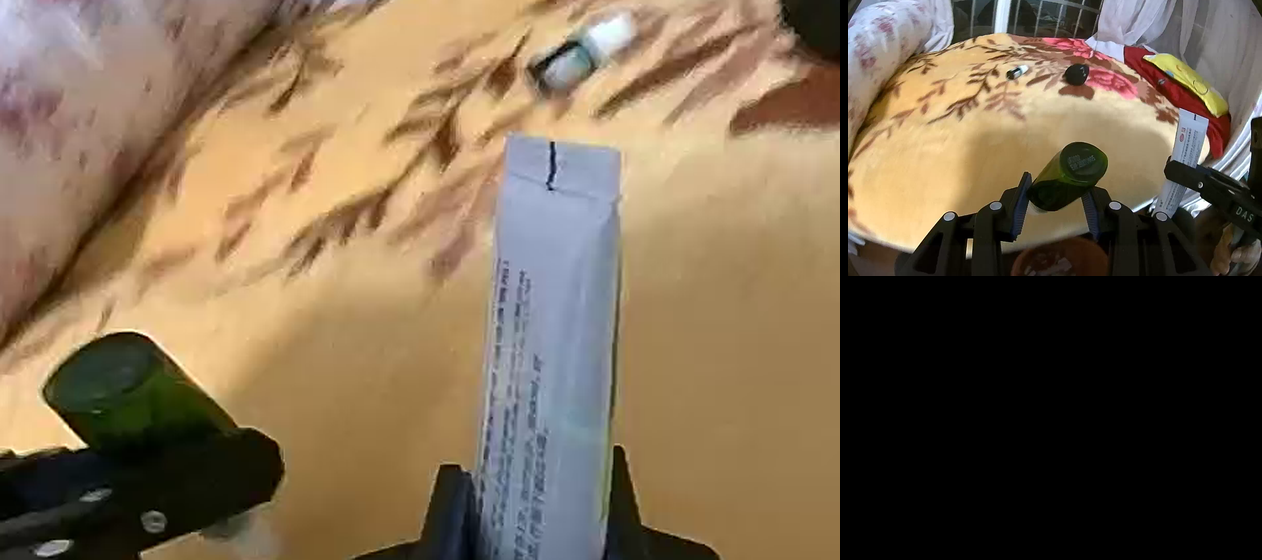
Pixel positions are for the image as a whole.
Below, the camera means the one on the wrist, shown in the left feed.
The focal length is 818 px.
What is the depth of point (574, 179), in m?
0.103
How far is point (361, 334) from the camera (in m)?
0.299
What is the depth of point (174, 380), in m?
0.168
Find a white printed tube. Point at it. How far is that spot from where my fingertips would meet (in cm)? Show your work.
Where the fingertips would meet: at (539, 513), depth ≈ 12.9 cm
White printed tube: at (546, 429), depth ≈ 10.1 cm
Forward = object depth − fingertip depth = 10.1 − 12.9 = -2.8 cm
Right of the fingertips ≈ 0.1 cm
Down from the fingertips ≈ -1.9 cm
Distance = √(forward² + right² + down²) = √((-2.8)² + 0.1² + (-1.9)²) = 3.4 cm
